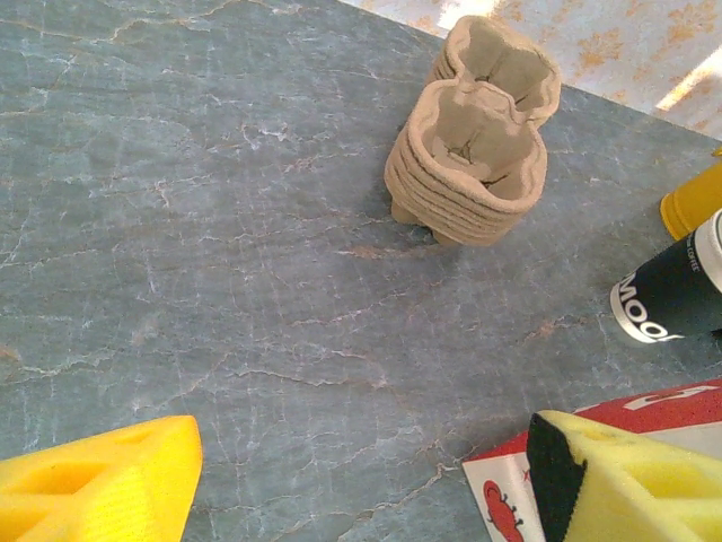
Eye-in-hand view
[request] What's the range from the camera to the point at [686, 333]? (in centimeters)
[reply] 36.2
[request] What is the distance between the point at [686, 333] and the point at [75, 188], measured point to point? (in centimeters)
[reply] 48.1
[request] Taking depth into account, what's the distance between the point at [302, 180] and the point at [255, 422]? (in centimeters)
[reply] 19.1
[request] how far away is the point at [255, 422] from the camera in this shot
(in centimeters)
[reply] 27.0
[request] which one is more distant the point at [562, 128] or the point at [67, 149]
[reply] point at [562, 128]
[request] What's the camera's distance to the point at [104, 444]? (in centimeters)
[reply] 7.7
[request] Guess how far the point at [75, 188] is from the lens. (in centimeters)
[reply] 30.0
